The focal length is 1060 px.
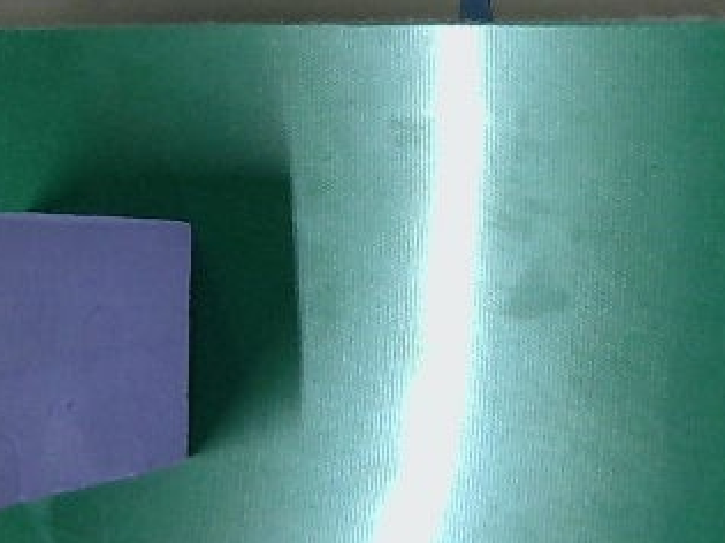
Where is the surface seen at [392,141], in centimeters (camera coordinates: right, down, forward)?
(0.6, -2.7, 22.4)

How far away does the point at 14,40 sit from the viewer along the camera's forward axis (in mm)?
285

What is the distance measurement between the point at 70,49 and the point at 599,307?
15.4 cm

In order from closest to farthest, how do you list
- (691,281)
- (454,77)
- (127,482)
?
(691,281), (454,77), (127,482)

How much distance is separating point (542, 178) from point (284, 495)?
0.312 ft

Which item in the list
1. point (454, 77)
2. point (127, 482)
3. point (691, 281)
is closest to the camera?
point (691, 281)

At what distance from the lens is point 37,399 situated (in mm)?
223

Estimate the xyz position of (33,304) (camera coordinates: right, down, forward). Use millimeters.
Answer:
(-66, 7, 220)

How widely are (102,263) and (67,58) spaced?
0.228 ft

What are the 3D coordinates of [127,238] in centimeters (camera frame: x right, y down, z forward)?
(-5.2, -0.8, 24.0)

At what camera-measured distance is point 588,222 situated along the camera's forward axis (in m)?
0.201

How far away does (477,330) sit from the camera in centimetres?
21.6

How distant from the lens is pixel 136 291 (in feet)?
0.795

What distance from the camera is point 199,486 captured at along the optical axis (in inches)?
10.19

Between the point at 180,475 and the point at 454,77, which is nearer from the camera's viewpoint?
the point at 454,77

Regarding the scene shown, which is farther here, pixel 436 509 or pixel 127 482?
pixel 127 482

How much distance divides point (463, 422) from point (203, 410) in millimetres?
70

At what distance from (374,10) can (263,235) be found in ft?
0.317

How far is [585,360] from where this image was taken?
0.203 meters

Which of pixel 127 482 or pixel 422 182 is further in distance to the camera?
pixel 127 482

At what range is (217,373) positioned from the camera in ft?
0.834

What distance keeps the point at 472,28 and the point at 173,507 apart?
0.445 feet

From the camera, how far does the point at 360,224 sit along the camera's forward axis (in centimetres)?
23.0
